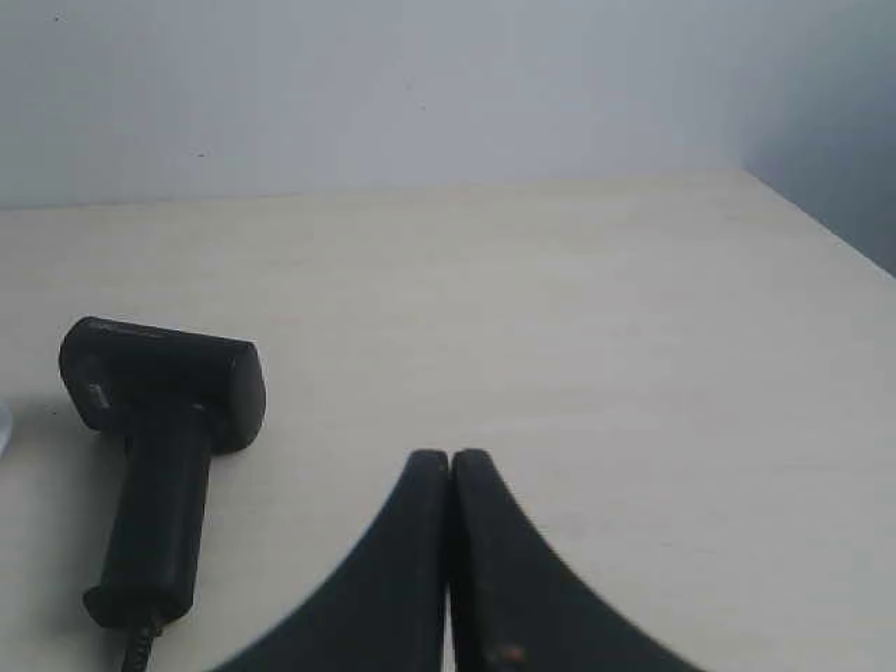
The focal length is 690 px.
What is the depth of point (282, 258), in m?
0.554
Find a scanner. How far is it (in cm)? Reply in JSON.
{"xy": [157, 447], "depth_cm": 32.6}
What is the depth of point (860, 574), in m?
0.324
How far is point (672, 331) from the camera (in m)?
0.482
